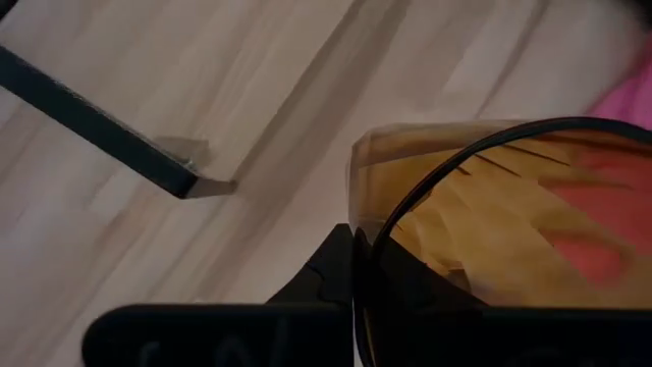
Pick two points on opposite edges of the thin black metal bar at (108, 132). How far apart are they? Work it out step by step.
Actual span ≈ 1.2 cm
Edge pixels: (99, 148), (116, 119)
Span in the image = √((116 - 99)² + (148 - 119)²) = 34 px
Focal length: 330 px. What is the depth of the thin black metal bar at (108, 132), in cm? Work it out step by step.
Depth = focal length × actual span / span in the image = 330 × 1.2 / 34 = 11.6 cm
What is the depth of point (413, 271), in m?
0.07
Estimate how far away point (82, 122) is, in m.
0.12
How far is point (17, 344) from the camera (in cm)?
26.8
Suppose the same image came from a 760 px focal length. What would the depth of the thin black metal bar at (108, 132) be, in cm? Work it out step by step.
Depth = focal length × actual span / span in the image = 760 × 1.2 / 34 = 26.8 cm
